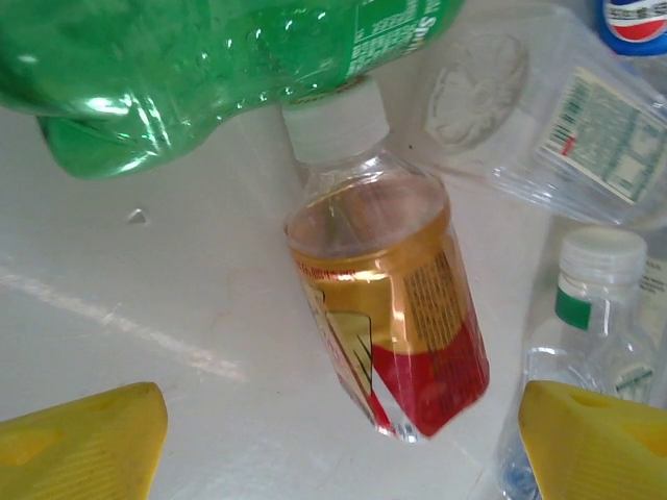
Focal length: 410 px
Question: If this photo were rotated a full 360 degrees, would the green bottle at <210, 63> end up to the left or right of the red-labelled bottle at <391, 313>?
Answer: left

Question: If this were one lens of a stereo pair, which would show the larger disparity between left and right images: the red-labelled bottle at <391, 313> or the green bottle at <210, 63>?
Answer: the green bottle

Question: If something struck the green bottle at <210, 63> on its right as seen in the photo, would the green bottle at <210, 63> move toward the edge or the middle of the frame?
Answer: the edge

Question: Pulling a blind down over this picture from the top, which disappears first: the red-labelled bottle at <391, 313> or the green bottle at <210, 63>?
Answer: the green bottle

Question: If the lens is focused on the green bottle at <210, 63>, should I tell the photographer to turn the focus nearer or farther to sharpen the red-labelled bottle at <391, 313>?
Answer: farther

